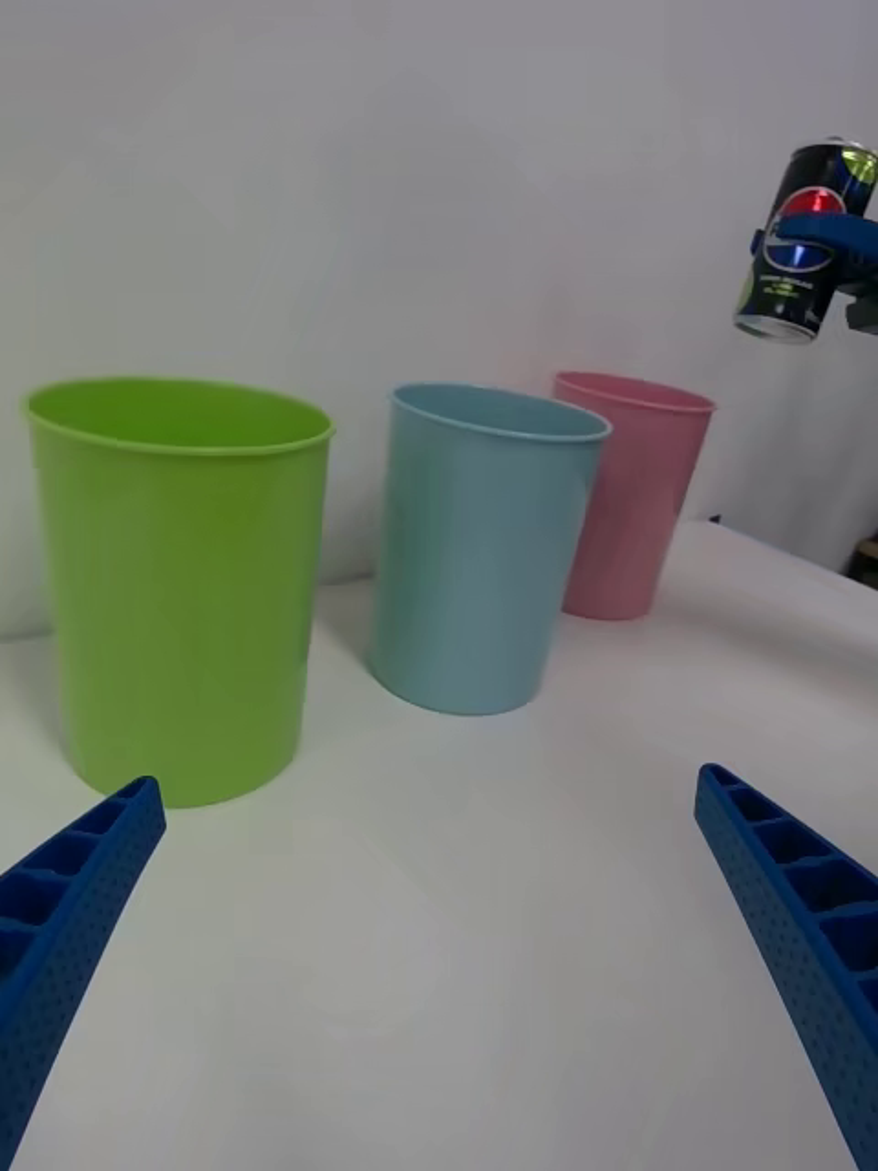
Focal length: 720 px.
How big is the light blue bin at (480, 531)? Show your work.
True span ≈ 25.7 cm
Edges: (439, 711), (506, 390)
Span in the image = √((506 - 439)² + (711 - 390)²) = 328 px
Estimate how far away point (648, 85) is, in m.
0.659
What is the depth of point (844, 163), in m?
0.445
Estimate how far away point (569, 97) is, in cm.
61.5
